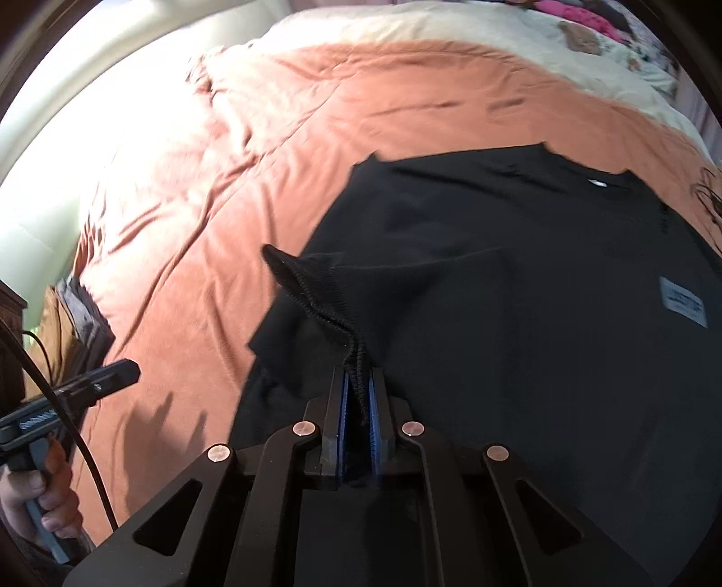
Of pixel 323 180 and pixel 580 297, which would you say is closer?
pixel 580 297

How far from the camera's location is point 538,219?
0.701ft

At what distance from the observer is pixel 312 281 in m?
0.160

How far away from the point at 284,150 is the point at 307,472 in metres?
0.401

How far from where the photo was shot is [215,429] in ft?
0.587

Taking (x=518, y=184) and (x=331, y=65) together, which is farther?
(x=331, y=65)

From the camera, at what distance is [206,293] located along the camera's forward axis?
9.77 inches

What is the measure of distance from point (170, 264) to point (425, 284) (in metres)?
0.284

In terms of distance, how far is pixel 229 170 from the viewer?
35.5 centimetres

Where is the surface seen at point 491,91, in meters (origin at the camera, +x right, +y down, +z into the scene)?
(0.219, -0.334, 0.320)

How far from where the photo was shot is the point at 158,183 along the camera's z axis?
32.8cm

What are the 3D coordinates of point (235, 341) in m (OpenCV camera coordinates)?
(-0.098, 0.034, 0.215)

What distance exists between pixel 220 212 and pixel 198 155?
16.7 centimetres

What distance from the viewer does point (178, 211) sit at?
328 mm

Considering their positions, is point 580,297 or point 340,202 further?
point 340,202

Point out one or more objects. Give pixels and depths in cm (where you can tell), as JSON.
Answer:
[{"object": "rust-orange bedspread", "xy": [190, 216], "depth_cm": 31.9}, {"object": "black t-shirt", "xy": [519, 280], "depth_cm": 18.5}, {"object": "grey patch label", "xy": [682, 301]}]

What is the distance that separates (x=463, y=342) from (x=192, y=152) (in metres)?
0.474

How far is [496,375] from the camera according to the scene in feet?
0.510
